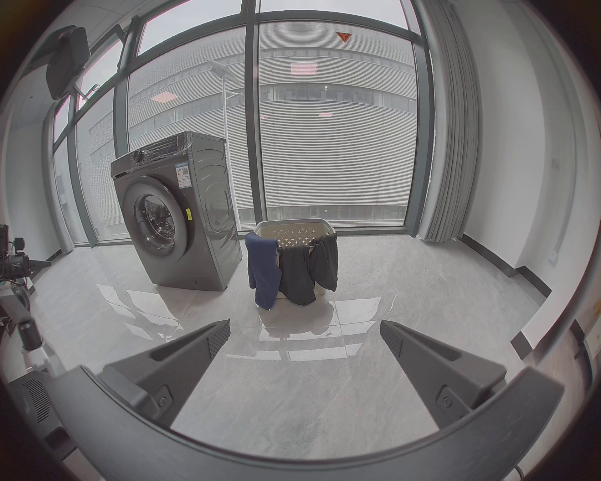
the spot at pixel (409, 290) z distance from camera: 82.1 cm
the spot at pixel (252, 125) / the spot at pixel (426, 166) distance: 146.1 cm
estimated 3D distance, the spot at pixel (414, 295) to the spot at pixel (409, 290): 4.9 cm
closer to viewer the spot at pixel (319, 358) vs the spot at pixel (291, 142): The spot at pixel (319, 358)
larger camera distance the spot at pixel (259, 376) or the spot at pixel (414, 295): The spot at pixel (414, 295)
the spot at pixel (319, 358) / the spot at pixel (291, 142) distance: 141.4 cm
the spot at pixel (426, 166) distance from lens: 113.1 cm
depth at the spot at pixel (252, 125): 99.2 cm
